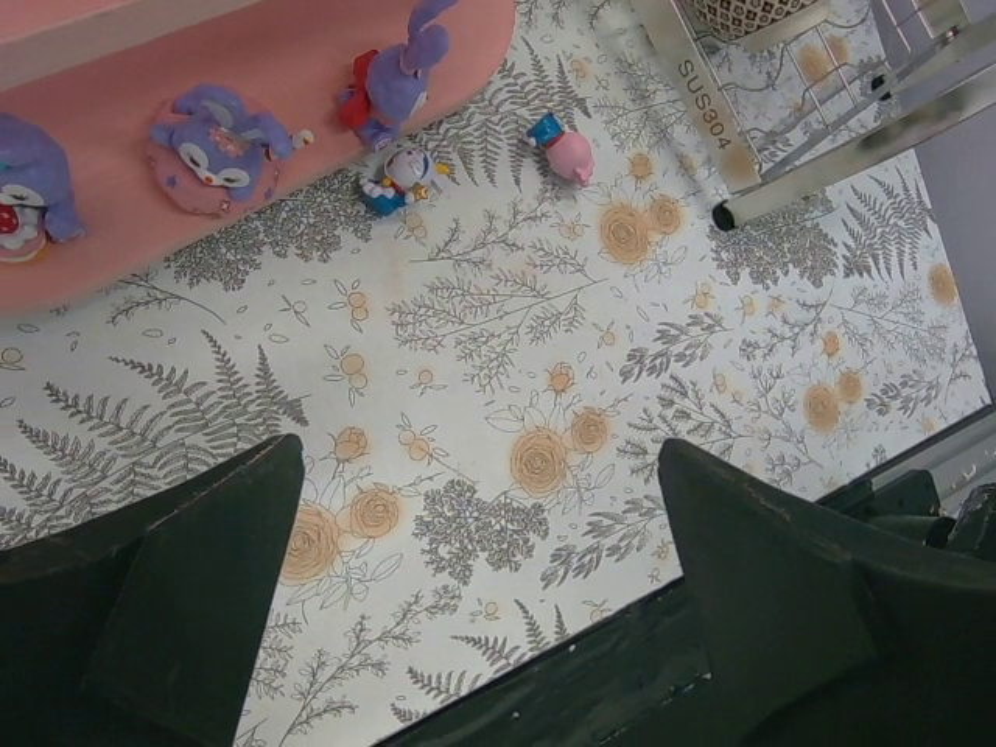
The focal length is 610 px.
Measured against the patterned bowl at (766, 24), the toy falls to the left in the image.
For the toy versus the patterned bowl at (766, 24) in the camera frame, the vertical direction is down.
